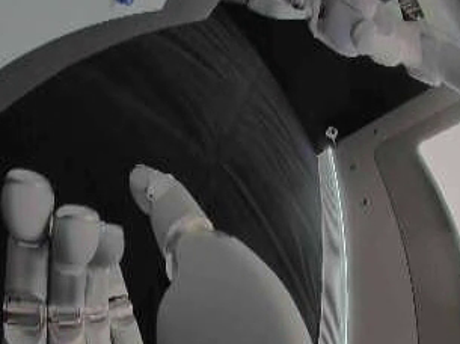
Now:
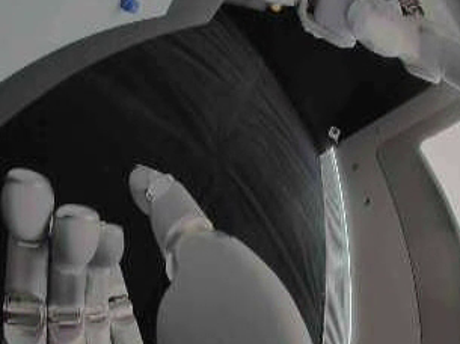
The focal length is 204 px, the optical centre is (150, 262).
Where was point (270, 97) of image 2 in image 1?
[269, 97]
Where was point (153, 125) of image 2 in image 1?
[150, 123]
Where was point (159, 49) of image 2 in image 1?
[157, 46]
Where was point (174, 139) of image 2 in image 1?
[171, 137]
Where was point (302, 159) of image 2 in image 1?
[300, 159]
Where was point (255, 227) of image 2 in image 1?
[253, 226]
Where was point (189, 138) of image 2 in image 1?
[187, 136]
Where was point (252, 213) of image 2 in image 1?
[250, 212]
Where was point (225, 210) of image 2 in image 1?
[223, 209]
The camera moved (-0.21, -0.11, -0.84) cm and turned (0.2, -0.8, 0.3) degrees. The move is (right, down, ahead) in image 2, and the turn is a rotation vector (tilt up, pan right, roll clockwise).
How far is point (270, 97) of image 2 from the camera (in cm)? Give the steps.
Same point in image 1: (269, 97)
Lens distortion: too large to triangulate
Depth ≈ 163.3 cm
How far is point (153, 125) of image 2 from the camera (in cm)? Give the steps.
Same point in image 1: (150, 123)
Lens distortion: too large to triangulate
Depth ≈ 83.1 cm
